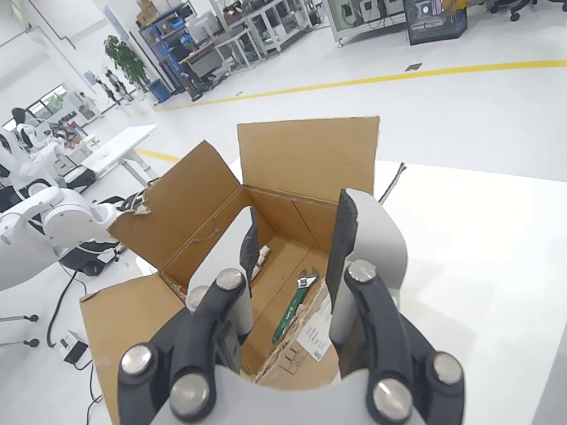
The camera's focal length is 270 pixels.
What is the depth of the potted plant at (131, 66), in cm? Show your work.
Physical span ≈ 108.7 cm
Opposite edges: (106, 39), (147, 83)
Apparent span = √((147 − 106)² + (83 − 39)²) = 60 px
Distance from the camera = focal length × physical span ÷ apparent span = 270 × 108.7 ÷ 60 = 489.1 cm
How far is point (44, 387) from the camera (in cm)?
148.0
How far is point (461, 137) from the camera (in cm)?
146.6
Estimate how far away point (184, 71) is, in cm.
478.5
